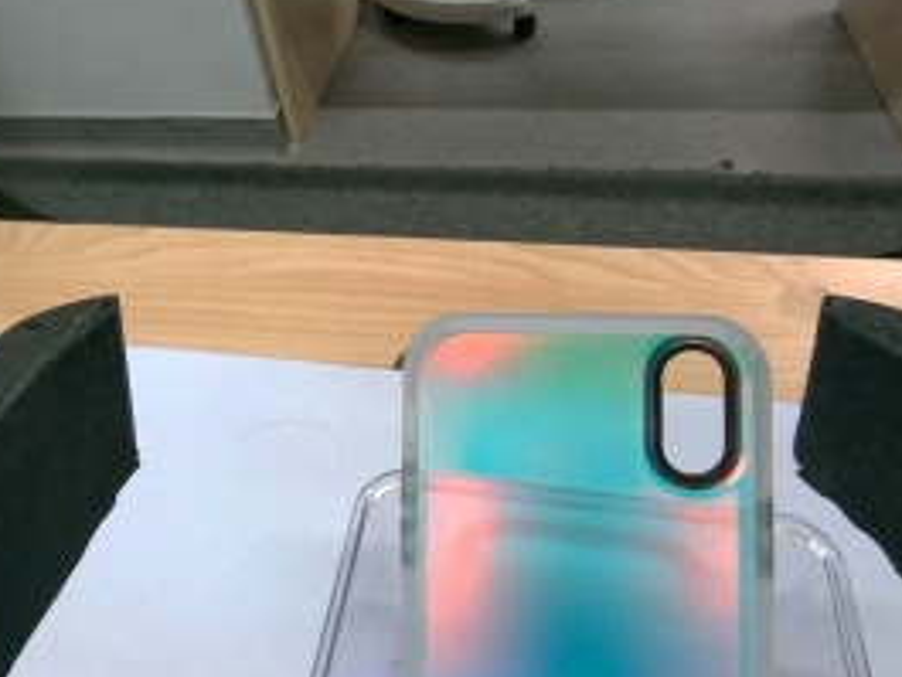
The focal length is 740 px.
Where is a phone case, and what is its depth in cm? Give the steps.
Pixel: (587, 512)
Endpoints: (403, 500), (770, 500)
Size in the image = 770 - 403 = 367 px
True size: about 7.7 cm
Depth = focal length * true size / size in the image = 740 * 7.7 / 367 = 15.5 cm
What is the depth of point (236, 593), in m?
0.232
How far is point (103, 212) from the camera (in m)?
1.457
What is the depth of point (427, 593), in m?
0.161
